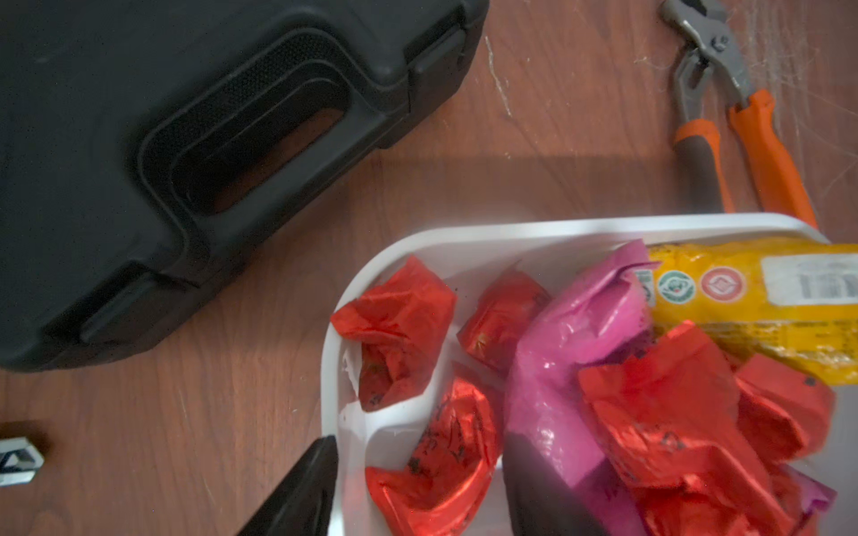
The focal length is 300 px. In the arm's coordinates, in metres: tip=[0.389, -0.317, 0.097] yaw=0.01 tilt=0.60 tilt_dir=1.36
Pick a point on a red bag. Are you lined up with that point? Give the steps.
Red bag: pixel (427, 497)
Where the gripper would land if lowered straight down: (403, 384)
Error right in the image: about 0.010 m
Error up in the image: about -0.041 m
Image right, in the arm's axes = (cos(yaw), sin(yaw)) = (cos(0.01), sin(0.01)) = (1.000, 0.010)
Image up, in the arm's axes = (-sin(yaw), cos(yaw)) = (-0.010, 1.000)
Move = error right * image right + error up * image up = 0.010 * (1.000, 0.010) + (-0.041) * (-0.010, 1.000) = (0.010, -0.041) m
Target = tip + move = (0.389, -0.317) + (0.010, -0.041) = (0.399, -0.358) m
Length of the move = sqrt(0.010^2 + (-0.041)^2) = 0.042 m
Lined up (within 0.02 m)? 0.042 >= 0.02, so no
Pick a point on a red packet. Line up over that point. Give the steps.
Red packet: pixel (397, 319)
Where the gripper would land if lowered straight down: (403, 384)
Error right in the image: about -0.008 m
Error up in the image: about 0.037 m
Image right, in the arm's axes = (cos(yaw), sin(yaw)) = (cos(0.01), sin(0.01)) = (1.000, 0.010)
Image up, in the arm's axes = (-sin(yaw), cos(yaw)) = (-0.010, 1.000)
Move = error right * image right + error up * image up = -0.008 * (1.000, 0.010) + 0.037 * (-0.010, 1.000) = (-0.008, 0.037) m
Target = tip + move = (0.389, -0.317) + (-0.008, 0.037) = (0.381, -0.280) m
Length of the move = sqrt((-0.008)^2 + 0.037^2) = 0.038 m
Lined up to begin with (within 0.02 m)? 0.038 >= 0.02, so no
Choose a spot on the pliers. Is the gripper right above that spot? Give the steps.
Pliers: pixel (713, 54)
Where the gripper would land if lowered straight down: (403, 384)
Error right in the image: about 0.213 m
Error up in the image: about 0.206 m
Image right, in the arm's axes = (cos(yaw), sin(yaw)) = (cos(0.01), sin(0.01)) = (1.000, 0.010)
Image up, in the arm's axes = (-sin(yaw), cos(yaw)) = (-0.010, 1.000)
Move = error right * image right + error up * image up = 0.213 * (1.000, 0.010) + 0.206 * (-0.010, 1.000) = (0.211, 0.208) m
Target = tip + move = (0.389, -0.317) + (0.211, 0.208) = (0.600, -0.109) m
Length of the move = sqrt(0.211^2 + 0.208^2) = 0.296 m
Lined up (within 0.02 m)? 0.296 >= 0.02, so no
